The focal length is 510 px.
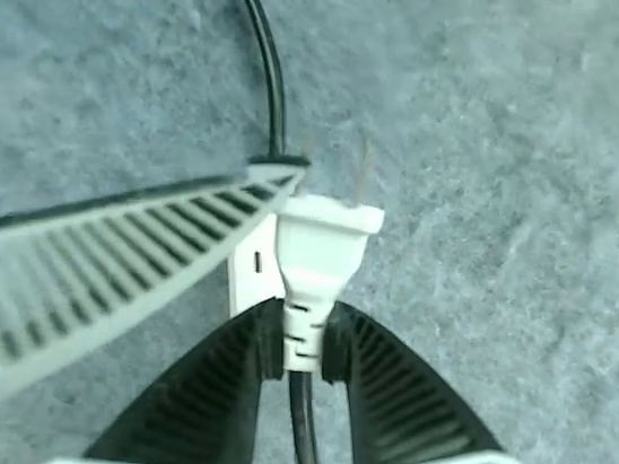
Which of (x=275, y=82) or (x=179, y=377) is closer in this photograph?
(x=179, y=377)

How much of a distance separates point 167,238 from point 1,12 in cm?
12.9

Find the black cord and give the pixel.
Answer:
(267, 51)

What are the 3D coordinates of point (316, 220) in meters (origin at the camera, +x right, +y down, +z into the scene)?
(0.002, -0.002, 0.104)

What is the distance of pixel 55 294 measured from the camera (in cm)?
7.6

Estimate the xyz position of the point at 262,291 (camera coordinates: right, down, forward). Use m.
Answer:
(-0.014, 0.018, 0.158)

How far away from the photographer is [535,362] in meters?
0.178

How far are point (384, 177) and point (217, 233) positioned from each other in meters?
0.091

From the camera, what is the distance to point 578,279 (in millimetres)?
174

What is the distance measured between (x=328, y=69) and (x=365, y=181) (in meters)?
0.039

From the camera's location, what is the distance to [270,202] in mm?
99

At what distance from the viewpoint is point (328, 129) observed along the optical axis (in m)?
0.170

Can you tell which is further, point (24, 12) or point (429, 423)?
point (24, 12)

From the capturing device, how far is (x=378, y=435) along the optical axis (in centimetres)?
8.5

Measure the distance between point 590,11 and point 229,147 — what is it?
0.423 ft

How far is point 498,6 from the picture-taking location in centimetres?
16.4

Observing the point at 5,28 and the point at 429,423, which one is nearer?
the point at 429,423

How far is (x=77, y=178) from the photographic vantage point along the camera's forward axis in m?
0.172
